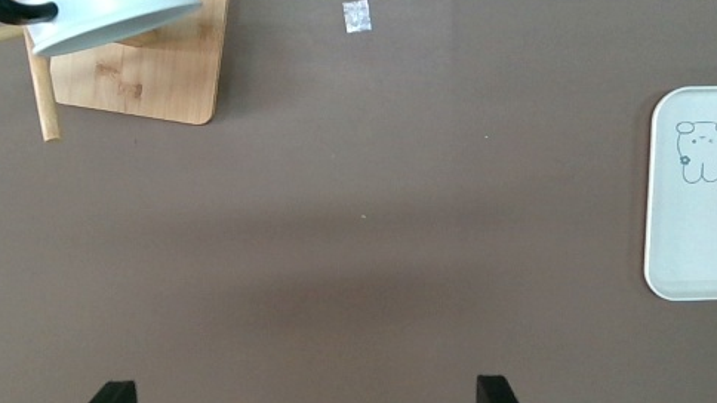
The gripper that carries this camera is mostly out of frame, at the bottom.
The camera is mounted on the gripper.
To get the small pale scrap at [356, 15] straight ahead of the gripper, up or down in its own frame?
up
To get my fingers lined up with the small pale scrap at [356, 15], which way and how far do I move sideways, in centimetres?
1.9 cm to the right
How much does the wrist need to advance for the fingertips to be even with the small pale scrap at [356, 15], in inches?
~16.2 in
